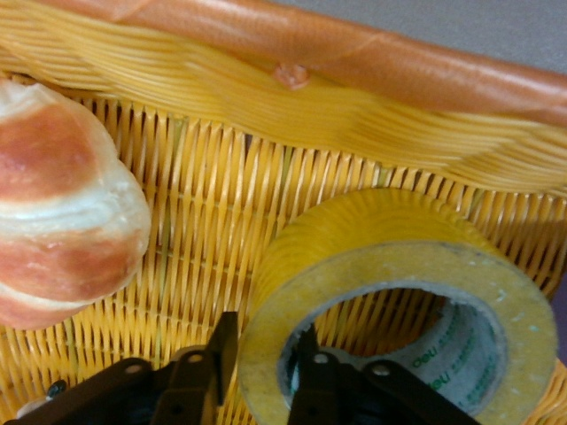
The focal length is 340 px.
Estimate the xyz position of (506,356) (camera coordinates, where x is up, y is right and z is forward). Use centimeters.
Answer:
(-4.9, 7.7, 11.9)

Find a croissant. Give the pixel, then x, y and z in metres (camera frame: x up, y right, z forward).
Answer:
[58,221], at (-0.002, -0.071, 0.106)

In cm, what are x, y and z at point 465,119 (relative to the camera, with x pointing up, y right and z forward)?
(2.5, 4.6, 8.7)

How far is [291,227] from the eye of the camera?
0.488 feet

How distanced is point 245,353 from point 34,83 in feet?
0.415

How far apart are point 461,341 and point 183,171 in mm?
141

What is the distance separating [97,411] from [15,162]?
0.076 meters

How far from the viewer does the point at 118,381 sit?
4.07 inches

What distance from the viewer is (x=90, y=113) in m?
0.120

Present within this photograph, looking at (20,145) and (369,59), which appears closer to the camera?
(369,59)

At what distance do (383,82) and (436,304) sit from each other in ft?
0.421

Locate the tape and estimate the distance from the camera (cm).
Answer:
(399, 300), 17.3 cm

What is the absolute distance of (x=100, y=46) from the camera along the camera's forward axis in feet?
0.302

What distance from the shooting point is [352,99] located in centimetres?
9.1

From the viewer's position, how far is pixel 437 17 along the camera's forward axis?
0.126m

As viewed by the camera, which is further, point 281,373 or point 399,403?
point 281,373

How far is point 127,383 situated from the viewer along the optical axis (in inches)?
4.04

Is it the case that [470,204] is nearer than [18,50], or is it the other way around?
[18,50]

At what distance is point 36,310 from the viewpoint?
0.123 m
